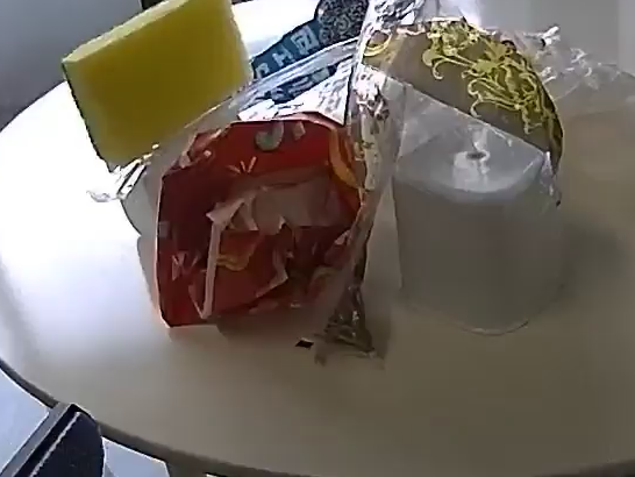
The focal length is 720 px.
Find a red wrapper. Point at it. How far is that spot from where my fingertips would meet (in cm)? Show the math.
Where the fingertips would meet: at (396, 411), depth ≈ 12.9 cm
Red wrapper: at (261, 208), depth ≈ 27.2 cm
Ahead = object depth - fingertip depth = 27.2 - 12.9 = 14.3 cm
Right of the fingertips ≈ -5.0 cm
Down from the fingertips ≈ -3.8 cm
Total distance = √(ahead² + right² + down²) = √(14.3² + (-5.0)² + (-3.8)²) = 15.6 cm
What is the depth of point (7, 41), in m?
2.075
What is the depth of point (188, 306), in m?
0.294
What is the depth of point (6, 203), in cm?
43.2
